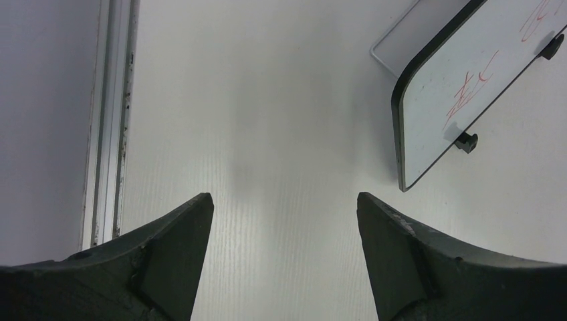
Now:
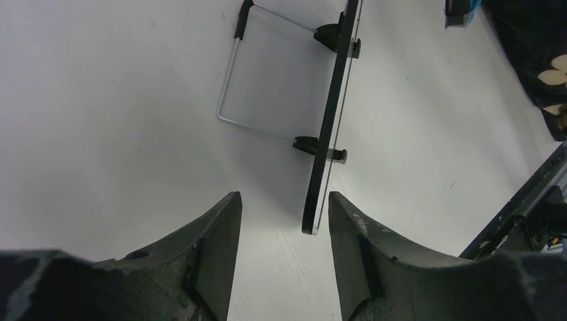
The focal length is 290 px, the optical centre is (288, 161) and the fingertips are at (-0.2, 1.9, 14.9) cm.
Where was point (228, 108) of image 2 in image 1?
[382, 47]
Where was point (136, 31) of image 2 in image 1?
out of view
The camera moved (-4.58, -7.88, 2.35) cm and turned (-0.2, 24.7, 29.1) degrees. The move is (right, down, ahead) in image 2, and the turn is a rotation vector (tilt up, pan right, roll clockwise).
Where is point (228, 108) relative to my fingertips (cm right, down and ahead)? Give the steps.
Match in image 1: (382, 47)
Lens distortion: small
With the camera's turn undone = (382, 47) rotated by (0.2, -24.7, -29.1) degrees = (192, 46)
Shift in y = 46 - 108 = -62 px
Pixels from centre = 46 - 161 = -115 px
Depth = (focal length × move down - pixels from centre × move ahead) / shift = (290 × (-7.88) - (-115) × 2.35) / (-62) = (-2285.2 - (-270.25)) / (-62) = -2014.95 / (-62) = 32.5 cm
Right of the camera = (x - centre x) × depth / focal length = (228 - 288) × 32.5 / 290 = -6.7 cm
Down from the camera = (y - centre y) × depth / focal length = (108 - 161) × 32.5 / 290 = -5.9 cm
From the fingertips = (right, down, depth) - fingertips = (-6.7, -5.9, 32.5) - (-0.2, 1.9, 14.9) = (-6.5, -7.8, 17.6) cm
If I closed now, would that point be between the fingertips? no
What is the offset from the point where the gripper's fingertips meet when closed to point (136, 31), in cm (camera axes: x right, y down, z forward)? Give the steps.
Match in image 1: out of view, so can't triangulate
Estimated depth ≈ 29.0 cm
Right of the camera ≈ -15.3 cm
Down from the camera ≈ -13.2 cm
From the fingertips = (right, down, depth) - fingertips = (-15.3, -13.2, 29.0) - (-0.2, 1.9, 14.9) = (-15.1, -15.1, 14.1) cm
If I closed now, would that point be between the fingertips? no
